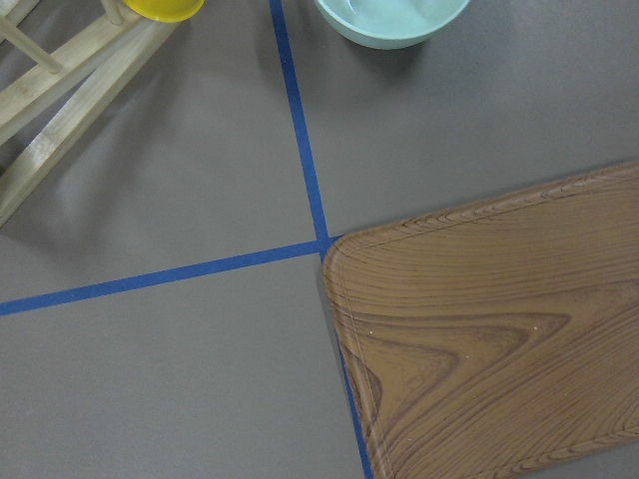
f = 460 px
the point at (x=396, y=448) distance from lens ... 35.5 centimeters
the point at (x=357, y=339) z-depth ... 35.9 centimeters
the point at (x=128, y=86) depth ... 38.0 centimeters
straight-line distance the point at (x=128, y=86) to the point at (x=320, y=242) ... 20.3 centimeters
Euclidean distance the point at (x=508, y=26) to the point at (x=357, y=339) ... 29.3 centimeters
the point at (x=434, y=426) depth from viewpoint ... 35.8 centimeters
